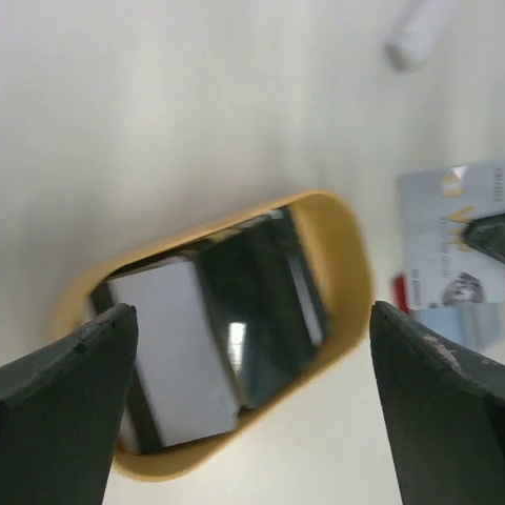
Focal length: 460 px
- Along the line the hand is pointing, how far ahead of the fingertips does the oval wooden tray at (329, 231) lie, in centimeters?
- about 12.3 cm
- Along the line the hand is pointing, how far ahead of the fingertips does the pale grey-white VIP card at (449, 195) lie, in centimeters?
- about 9.3 cm
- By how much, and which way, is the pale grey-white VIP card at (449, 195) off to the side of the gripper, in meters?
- 0.103 m to the right
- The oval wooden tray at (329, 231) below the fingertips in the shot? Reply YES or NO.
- NO
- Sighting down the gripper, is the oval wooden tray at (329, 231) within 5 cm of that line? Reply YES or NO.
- NO
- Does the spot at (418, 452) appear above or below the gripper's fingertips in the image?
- below
